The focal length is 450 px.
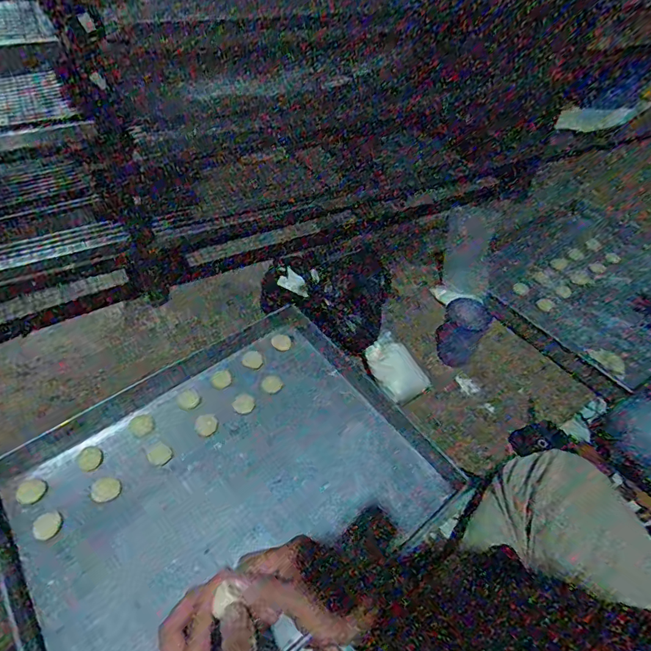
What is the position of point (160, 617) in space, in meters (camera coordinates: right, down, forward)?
(-0.196, 0.346, 0.535)

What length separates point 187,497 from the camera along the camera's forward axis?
0.628 m

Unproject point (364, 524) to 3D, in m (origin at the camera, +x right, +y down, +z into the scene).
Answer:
(0.051, 0.262, 0.595)

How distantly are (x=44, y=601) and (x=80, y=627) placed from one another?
2.06 inches

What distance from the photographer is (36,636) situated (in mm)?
498

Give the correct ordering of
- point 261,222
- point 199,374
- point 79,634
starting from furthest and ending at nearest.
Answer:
point 261,222, point 199,374, point 79,634

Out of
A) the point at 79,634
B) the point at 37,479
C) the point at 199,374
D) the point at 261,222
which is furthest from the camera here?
the point at 261,222

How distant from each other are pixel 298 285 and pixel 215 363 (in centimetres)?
20.3

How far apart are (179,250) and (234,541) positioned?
510mm

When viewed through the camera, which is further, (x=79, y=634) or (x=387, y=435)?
(x=387, y=435)

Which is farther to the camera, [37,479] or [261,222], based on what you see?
[261,222]

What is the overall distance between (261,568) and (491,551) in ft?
0.964

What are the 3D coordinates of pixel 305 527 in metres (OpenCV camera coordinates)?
(-0.027, 0.272, 0.608)

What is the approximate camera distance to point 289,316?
0.801 meters

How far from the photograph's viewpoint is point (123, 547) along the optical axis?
1.900ft

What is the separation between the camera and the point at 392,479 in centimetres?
62.7

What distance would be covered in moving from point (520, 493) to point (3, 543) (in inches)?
23.97

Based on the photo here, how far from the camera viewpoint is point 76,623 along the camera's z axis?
1.683 feet

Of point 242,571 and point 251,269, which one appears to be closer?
point 242,571

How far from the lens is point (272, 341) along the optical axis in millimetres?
781

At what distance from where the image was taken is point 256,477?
2.130ft

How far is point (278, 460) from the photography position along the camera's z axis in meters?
0.665

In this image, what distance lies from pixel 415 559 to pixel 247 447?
0.920ft
